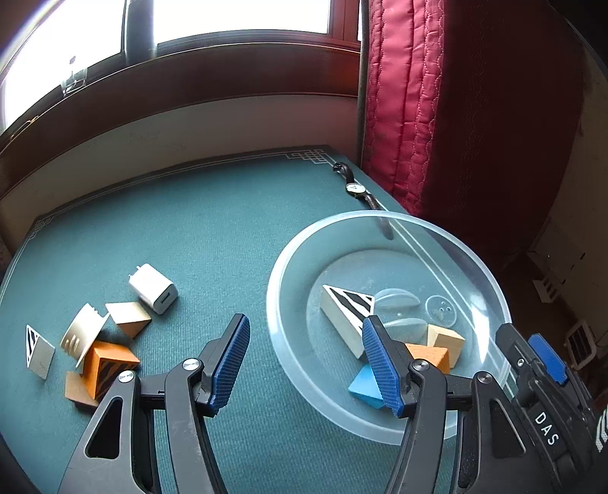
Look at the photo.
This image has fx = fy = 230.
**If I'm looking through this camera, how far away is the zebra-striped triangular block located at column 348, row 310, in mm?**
~163 millimeters

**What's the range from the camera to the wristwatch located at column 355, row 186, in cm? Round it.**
~34 centimeters

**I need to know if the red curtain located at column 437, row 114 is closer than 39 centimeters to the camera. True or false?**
True

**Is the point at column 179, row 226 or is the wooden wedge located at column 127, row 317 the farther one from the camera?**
The point at column 179, row 226

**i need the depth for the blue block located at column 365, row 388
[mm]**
~139 millimeters

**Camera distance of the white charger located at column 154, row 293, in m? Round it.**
~0.17 meters

